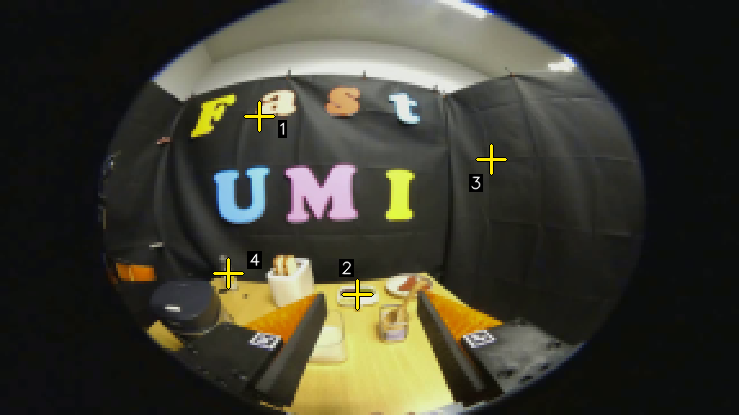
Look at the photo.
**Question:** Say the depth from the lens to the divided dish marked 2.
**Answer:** 678mm.

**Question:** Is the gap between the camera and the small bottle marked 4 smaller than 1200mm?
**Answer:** Yep.

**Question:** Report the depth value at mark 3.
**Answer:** 949mm.

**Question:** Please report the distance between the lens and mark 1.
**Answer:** 767mm.

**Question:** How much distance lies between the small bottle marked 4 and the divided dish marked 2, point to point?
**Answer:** 578mm.

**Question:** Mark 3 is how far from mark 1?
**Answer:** 1419mm.

